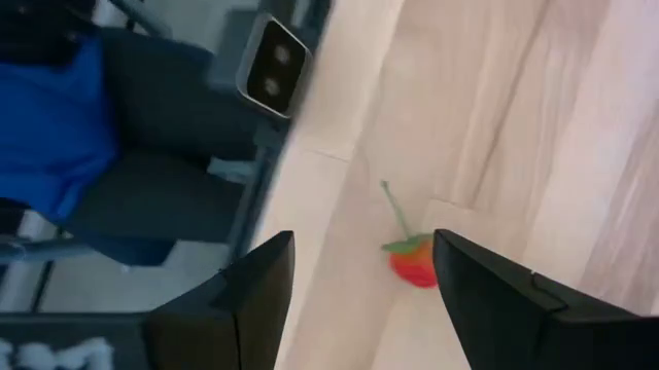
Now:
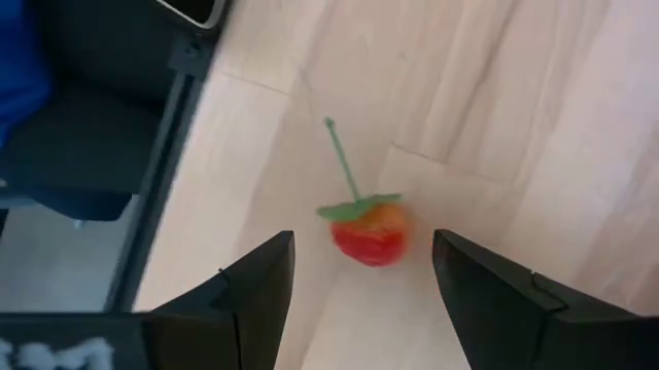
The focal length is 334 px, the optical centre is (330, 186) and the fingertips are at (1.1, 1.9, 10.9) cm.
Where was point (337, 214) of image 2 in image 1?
[394, 248]
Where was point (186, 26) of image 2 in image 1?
[269, 115]
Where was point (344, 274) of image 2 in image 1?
[401, 295]
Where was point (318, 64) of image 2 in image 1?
[371, 140]
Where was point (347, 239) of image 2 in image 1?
[402, 268]
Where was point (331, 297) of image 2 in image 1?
[391, 313]
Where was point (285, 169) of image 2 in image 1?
[350, 217]
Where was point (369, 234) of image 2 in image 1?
[418, 263]
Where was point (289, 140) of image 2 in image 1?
[352, 196]
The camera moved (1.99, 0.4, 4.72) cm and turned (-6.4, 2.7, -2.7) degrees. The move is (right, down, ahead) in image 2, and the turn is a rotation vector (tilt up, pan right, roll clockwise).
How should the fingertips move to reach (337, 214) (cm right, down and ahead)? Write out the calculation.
In image 1: (394, 248)
Lens distortion: small
Without the rotation = (394, 248) rotated by (6.4, -2.7, 2.7) degrees = (375, 212)
Disparity in x = 375 - 337 = 38 px
Pixels from centre = 375 - 330 = 45 px
Depth = (focal length · move right - pixels from centre · move ahead) / disparity = (334 · 1.99 - 45 · 4.72) / 38 = (664.66 - 212.4) / 38 = 452.26 / 38 = 11.9 cm
Right of the camera = (x - centre x) · depth / focal length = (337 - 330) · 11.9 / 334 = 0.2 cm
Down from the camera = (y - centre y) · depth / focal length = (214 - 186) · 11.9 / 334 = 1.0 cm
From the fingertips = (right, down, depth) - fingertips = (0.2, 1.0, 11.9) - (1.1, 1.9, 10.9) = (-0.9, -0.9, 1.0) cm
Between the fingers? maybe
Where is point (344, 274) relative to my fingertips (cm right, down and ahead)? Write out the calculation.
In image 1: (401, 295)
Lens distortion: small
Without the rotation = (401, 295) rotated by (6.4, -2.7, 2.7) degrees = (379, 257)
Disparity in x = 379 - 344 = 35 px
Pixels from centre = 379 - 330 = 49 px
Depth = (focal length · move right - pixels from centre · move ahead) / disparity = (334 · 1.99 - 49 · 4.72) / 35 = (664.66 - 231.28) / 35 = 433.38 / 35 = 12.4 cm
Right of the camera = (x - centre x) · depth / focal length = (344 - 330) · 12.4 / 334 = 0.5 cm
Down from the camera = (y - centre y) · depth / focal length = (274 - 186) · 12.4 / 334 = 3.3 cm
From the fingertips = (right, down, depth) - fingertips = (0.5, 3.3, 12.4) - (1.1, 1.9, 10.9) = (-0.6, 1.4, 1.5) cm
Between the fingers? no
